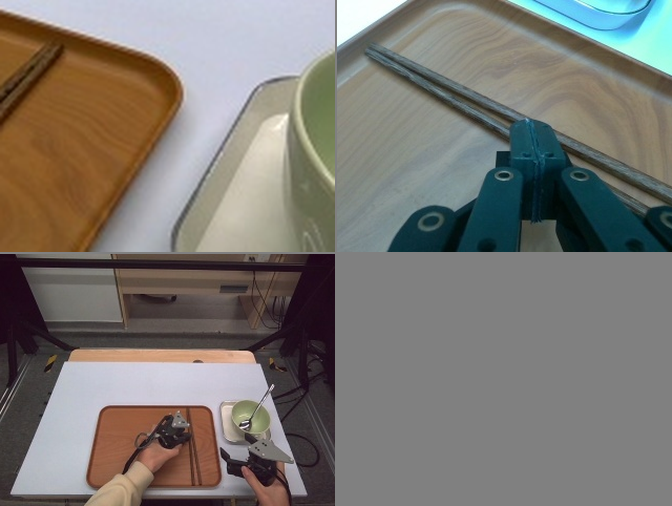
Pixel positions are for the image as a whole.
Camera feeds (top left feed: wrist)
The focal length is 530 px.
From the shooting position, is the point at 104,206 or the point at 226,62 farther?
the point at 226,62

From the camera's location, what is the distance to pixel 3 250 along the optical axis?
7.35 inches

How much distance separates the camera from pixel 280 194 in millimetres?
235

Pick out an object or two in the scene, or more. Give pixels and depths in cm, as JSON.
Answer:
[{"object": "brown wooden tray", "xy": [74, 145], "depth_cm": 23.6}]

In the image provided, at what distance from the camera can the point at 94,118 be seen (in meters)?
0.253

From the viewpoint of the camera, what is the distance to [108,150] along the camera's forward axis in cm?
23.7

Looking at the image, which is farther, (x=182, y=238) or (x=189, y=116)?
(x=189, y=116)

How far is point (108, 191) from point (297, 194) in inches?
3.19

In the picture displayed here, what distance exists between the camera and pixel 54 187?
215mm

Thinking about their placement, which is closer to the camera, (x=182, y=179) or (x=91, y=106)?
(x=182, y=179)

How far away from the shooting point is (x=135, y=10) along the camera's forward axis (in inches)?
13.66

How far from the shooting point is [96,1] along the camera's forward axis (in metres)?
0.351

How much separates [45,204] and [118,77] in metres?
0.096

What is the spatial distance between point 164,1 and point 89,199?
18.8 centimetres

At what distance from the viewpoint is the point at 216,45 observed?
325 millimetres

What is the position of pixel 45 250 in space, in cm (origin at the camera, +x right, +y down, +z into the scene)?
(-4.5, 4.6, 19.0)

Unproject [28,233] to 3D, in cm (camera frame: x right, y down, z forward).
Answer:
(-5.3, 4.1, 19.4)

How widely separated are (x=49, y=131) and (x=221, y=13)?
0.163 m
